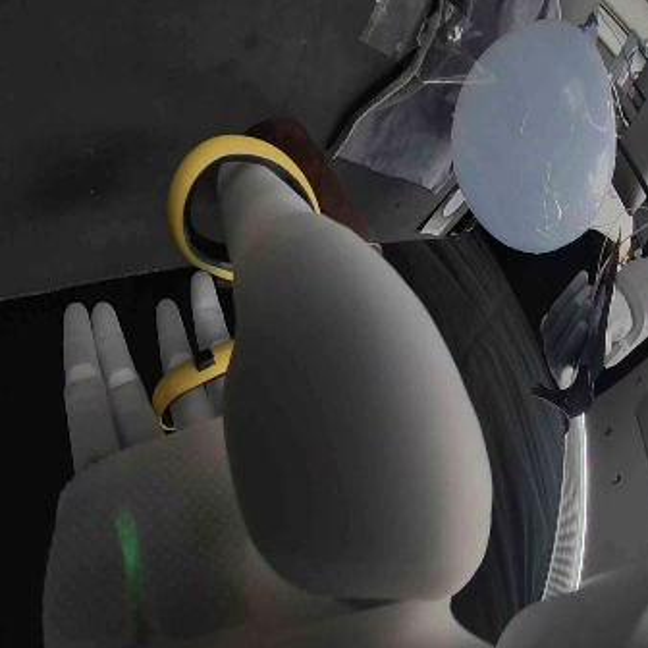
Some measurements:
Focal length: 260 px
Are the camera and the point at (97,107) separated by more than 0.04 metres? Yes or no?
yes

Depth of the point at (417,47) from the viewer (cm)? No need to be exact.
The point at (417,47) sits about 17 centimetres away.

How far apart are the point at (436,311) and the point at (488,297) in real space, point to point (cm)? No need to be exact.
101 centimetres or so.

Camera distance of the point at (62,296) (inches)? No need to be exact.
It's about 6 inches away.

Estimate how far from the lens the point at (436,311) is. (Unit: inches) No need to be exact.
49 inches from the camera.

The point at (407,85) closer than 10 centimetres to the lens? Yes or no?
no

